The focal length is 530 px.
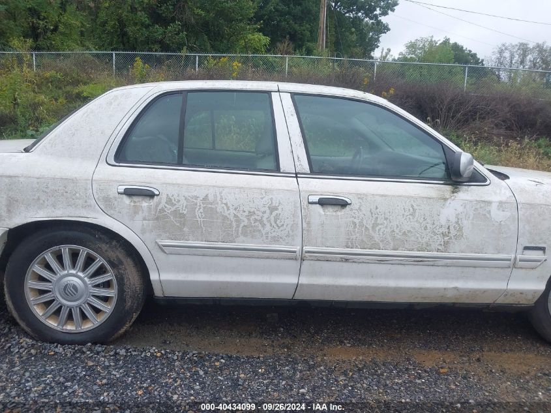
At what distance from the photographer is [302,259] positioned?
133 inches

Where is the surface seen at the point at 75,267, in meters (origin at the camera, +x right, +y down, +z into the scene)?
(-1.27, 0.39, 3.34)

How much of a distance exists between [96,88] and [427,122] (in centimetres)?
886

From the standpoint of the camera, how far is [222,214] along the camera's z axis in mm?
3301

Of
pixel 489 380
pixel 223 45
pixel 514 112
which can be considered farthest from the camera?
pixel 223 45

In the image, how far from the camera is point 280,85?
368cm

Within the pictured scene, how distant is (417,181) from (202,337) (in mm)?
1828

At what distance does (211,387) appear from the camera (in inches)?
117

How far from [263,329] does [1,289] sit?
2.09 m

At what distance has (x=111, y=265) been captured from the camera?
131 inches

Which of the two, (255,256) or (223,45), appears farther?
(223,45)

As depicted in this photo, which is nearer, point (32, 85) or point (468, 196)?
point (468, 196)

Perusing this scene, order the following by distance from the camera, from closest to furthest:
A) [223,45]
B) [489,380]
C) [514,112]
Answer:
[489,380] < [514,112] < [223,45]

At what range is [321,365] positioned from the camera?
332cm

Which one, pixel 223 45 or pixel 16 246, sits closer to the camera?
pixel 16 246

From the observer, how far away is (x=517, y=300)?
3.60 metres

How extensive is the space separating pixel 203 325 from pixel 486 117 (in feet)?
38.3

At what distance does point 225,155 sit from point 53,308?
4.86 feet

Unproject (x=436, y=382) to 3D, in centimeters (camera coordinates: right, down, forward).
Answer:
(98, 107, 319)

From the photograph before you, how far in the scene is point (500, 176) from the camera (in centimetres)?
385

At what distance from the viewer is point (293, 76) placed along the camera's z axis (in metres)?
14.2

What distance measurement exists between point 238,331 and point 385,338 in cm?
107

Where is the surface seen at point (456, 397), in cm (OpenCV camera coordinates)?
(104, 110, 304)
